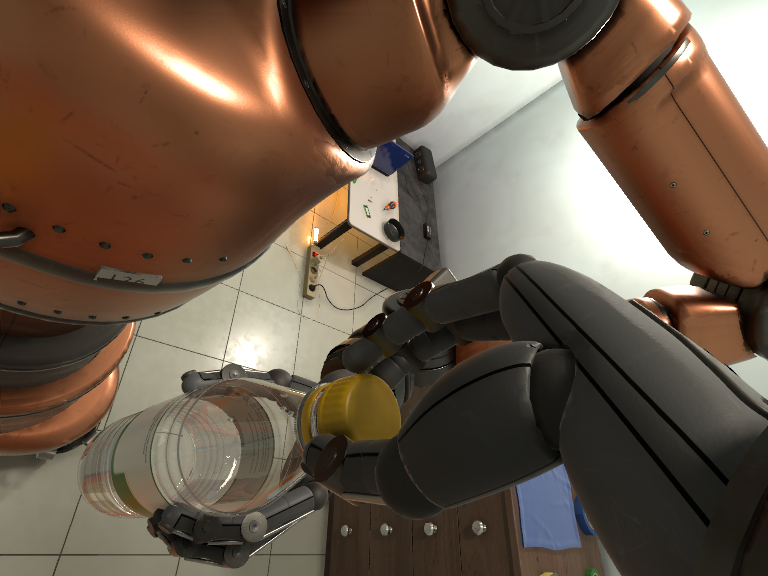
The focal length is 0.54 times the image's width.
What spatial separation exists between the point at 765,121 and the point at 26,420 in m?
2.232

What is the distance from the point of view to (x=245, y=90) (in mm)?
260

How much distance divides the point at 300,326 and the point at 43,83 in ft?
5.511

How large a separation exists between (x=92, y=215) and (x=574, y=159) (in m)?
2.068

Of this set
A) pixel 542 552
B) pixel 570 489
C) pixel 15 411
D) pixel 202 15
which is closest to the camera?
pixel 202 15

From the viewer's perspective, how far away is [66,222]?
278 mm

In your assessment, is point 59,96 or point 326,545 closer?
point 59,96

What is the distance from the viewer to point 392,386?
0.165m

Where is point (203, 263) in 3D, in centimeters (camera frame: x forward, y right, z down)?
(35.5, -15.1, -2.0)

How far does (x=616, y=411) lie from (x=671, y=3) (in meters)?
0.320

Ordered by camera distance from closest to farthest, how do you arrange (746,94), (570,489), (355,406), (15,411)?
(355,406)
(15,411)
(570,489)
(746,94)

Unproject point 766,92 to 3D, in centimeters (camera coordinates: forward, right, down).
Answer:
(147.3, 132.6, -67.8)

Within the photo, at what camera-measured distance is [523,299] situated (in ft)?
0.320

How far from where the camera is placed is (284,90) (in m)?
0.281

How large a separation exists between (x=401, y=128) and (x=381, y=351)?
0.238 m

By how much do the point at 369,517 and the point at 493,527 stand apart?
0.481 m

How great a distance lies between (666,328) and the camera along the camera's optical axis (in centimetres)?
7.8

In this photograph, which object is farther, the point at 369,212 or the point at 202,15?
the point at 369,212

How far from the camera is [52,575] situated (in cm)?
103.7

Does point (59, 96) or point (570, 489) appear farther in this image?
point (570, 489)

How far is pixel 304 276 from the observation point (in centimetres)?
197.8

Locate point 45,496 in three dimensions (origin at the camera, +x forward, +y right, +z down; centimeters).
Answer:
(108.0, -86.0, 53.0)

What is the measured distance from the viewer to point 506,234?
6.846 feet
